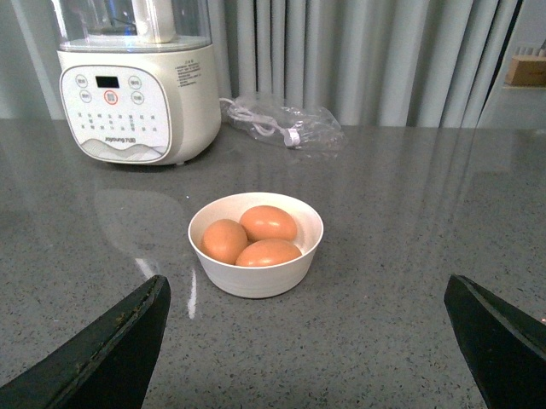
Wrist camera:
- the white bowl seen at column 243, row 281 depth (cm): 26.7
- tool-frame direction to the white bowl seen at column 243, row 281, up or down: down
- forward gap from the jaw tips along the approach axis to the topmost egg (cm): 19.6
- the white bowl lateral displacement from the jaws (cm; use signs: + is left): +3.2
